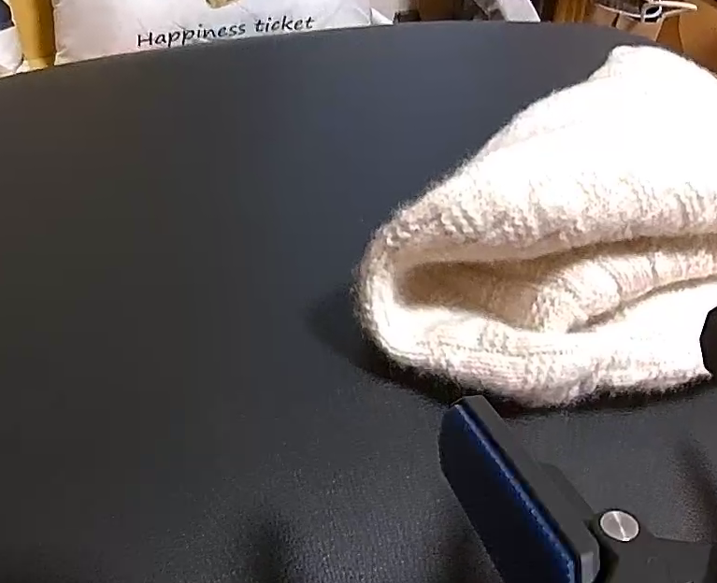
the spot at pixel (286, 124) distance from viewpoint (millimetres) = 360
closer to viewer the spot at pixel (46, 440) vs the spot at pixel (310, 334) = spot at pixel (46, 440)
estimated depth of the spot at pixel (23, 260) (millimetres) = 256
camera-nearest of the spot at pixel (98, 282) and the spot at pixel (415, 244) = spot at pixel (415, 244)
